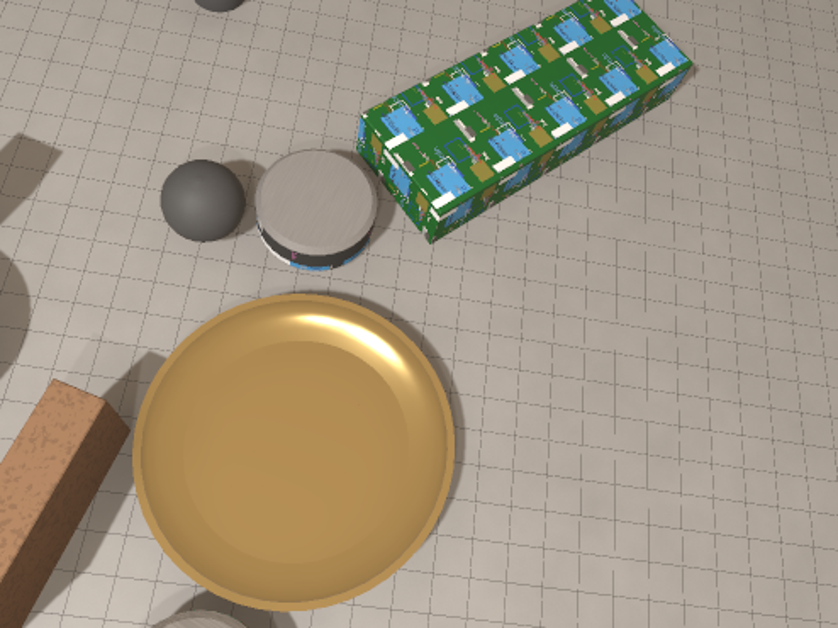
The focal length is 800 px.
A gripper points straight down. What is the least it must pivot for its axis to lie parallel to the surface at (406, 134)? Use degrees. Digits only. 90
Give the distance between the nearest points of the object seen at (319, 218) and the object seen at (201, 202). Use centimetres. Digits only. 0.7
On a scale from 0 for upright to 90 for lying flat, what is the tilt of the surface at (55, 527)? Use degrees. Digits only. 0
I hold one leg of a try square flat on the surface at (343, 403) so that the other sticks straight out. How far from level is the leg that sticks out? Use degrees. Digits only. 90
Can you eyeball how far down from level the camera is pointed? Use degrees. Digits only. 67
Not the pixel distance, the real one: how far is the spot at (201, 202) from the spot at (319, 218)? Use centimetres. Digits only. 7.9
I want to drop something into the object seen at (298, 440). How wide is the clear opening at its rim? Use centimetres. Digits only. 19.0
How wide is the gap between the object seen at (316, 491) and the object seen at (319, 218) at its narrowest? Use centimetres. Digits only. 2.4
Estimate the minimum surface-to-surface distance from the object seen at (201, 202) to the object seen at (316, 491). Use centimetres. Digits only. 5.0
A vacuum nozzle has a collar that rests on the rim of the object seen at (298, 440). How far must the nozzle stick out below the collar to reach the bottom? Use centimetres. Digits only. 1.7
